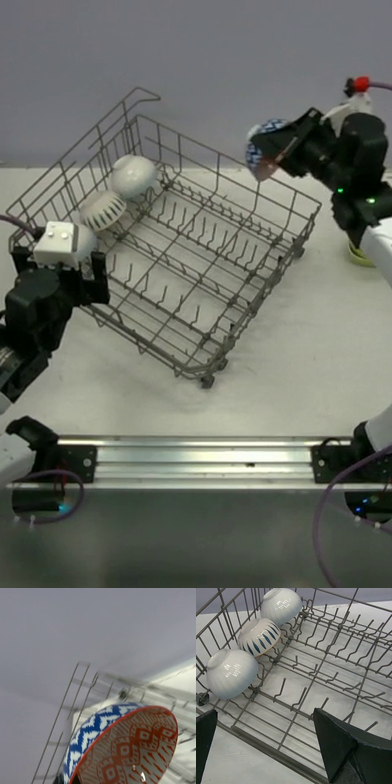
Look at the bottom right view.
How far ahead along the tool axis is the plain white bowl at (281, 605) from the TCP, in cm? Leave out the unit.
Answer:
32.6
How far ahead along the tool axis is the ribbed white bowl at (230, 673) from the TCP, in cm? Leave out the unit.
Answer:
13.7
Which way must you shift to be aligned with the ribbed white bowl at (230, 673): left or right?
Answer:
left
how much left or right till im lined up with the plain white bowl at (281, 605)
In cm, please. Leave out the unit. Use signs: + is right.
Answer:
2.8
